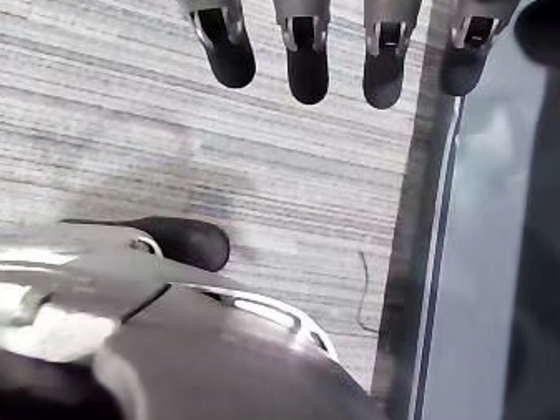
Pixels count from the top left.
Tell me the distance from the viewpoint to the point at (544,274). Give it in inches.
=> That's 20.4 in.
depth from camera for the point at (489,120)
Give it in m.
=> Around 0.524 m.
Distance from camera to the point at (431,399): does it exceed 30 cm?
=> Yep.
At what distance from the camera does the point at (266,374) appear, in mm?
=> The camera is 116 mm from the point at (266,374).
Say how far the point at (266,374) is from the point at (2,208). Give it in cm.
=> Somewhere around 53.1 cm.
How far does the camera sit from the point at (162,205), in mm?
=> About 594 mm.
